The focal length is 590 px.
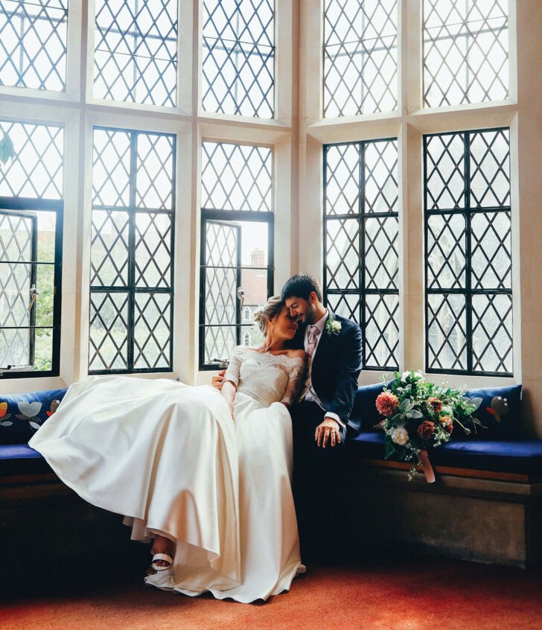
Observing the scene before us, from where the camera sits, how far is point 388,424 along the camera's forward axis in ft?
12.2

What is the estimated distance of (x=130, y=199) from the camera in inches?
186

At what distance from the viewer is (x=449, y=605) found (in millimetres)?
2900

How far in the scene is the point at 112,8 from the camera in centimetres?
471

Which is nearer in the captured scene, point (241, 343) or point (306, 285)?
point (306, 285)

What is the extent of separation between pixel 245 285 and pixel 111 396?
168 centimetres

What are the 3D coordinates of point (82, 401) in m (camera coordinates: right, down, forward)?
(-1.19, 0.55, 3.70)

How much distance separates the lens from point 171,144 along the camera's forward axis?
4867 millimetres

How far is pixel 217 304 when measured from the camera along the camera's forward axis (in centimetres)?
487

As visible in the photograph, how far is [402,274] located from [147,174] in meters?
2.20

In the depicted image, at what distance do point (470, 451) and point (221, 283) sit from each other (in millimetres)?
2379

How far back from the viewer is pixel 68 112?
14.7 feet

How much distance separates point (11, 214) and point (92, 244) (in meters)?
0.62

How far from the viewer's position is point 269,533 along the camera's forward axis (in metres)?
3.09

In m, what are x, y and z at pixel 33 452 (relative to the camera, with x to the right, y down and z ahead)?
(-1.38, 0.80, 3.44)

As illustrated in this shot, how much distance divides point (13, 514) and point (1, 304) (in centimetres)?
166

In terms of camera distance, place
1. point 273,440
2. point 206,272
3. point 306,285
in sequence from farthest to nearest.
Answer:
point 206,272
point 306,285
point 273,440

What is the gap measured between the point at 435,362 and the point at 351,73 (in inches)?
98.1

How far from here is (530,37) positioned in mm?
4246

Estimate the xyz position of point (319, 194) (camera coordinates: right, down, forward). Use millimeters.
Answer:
(408, -1005, 4918)

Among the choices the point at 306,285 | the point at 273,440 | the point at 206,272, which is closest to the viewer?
the point at 273,440

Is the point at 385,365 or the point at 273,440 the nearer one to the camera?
the point at 273,440
